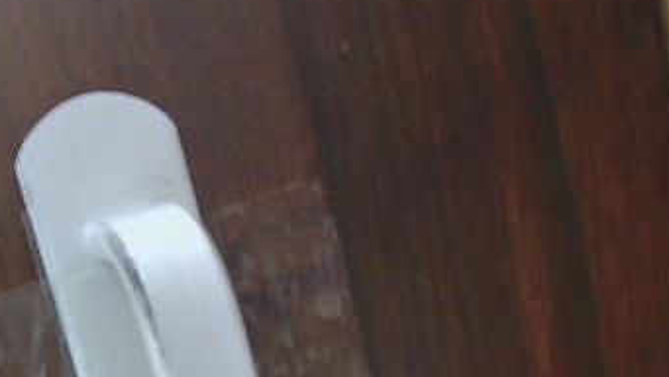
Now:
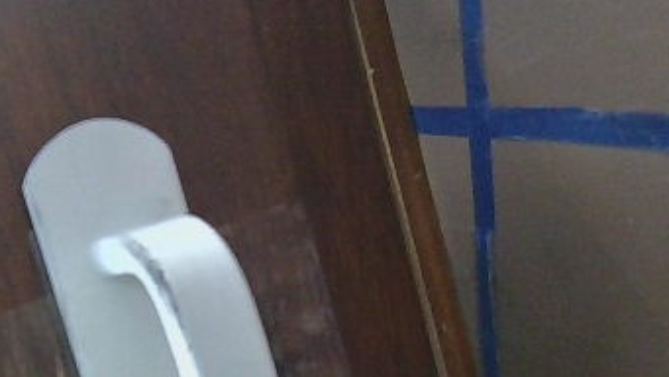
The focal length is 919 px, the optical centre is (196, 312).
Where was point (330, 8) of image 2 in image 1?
out of view
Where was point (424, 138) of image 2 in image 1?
out of view
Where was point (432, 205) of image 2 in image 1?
out of view
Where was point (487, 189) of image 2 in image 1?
out of view
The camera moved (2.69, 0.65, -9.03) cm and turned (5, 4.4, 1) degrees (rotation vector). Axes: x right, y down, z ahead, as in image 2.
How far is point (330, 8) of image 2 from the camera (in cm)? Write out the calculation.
In image 1: out of view, so can't triangulate
Depth by eye: about 30.6 cm
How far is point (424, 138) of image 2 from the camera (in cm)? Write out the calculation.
In image 1: out of view, so can't triangulate
Depth by eye: about 31.4 cm
